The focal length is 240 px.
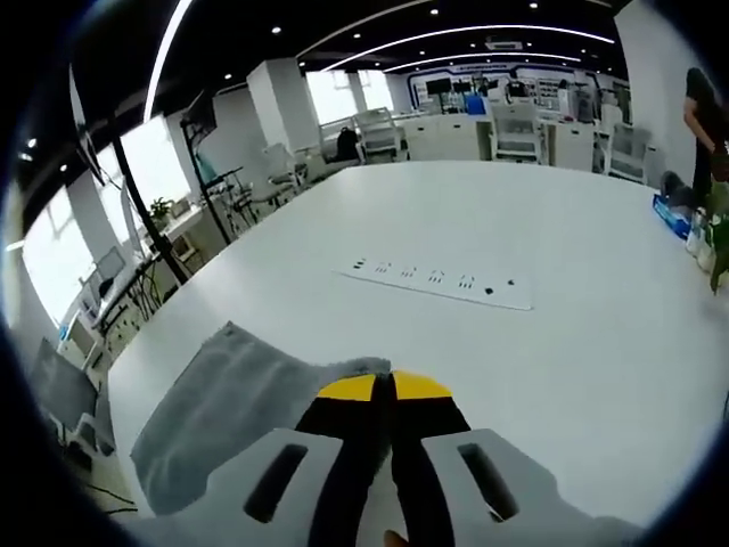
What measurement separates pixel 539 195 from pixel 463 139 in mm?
2030

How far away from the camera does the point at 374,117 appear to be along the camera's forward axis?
2.419 meters

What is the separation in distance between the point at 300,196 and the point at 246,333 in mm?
622

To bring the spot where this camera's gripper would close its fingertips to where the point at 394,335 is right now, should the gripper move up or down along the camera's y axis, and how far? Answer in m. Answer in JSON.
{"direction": "down", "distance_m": 0.023}

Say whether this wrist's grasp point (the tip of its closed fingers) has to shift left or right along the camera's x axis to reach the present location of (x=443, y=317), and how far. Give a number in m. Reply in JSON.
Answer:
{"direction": "right", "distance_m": 0.064}

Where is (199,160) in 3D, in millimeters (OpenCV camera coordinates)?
(-1297, -769, 1282)

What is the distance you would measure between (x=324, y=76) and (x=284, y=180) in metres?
3.628

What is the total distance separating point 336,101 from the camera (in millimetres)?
4781

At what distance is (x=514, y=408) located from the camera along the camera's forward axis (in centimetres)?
15.8

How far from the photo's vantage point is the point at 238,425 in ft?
0.631

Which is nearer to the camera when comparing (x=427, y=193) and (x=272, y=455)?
(x=272, y=455)

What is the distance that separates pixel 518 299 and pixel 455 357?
0.360ft

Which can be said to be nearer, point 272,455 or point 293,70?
point 272,455

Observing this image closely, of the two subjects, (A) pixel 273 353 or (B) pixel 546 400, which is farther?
(A) pixel 273 353

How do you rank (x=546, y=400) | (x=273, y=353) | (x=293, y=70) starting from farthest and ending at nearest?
(x=293, y=70) → (x=273, y=353) → (x=546, y=400)

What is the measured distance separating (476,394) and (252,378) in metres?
0.253

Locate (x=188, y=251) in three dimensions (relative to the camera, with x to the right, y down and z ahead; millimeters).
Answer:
(-3073, -226, 3035)

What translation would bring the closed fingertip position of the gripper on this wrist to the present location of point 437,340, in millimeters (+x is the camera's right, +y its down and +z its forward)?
(53, 24, 113)

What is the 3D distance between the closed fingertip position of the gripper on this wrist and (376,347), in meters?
0.131

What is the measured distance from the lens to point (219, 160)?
353.9cm

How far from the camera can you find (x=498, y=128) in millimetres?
1863

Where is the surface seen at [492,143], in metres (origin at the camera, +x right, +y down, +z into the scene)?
(1.134, -1.200, 1.953)

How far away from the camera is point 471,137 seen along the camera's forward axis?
79.23 inches

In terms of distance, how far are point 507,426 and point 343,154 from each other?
2726mm

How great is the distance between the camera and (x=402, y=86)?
5.850 m

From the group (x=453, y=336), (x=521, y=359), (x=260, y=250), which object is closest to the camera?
(x=521, y=359)

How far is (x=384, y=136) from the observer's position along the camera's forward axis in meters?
2.471
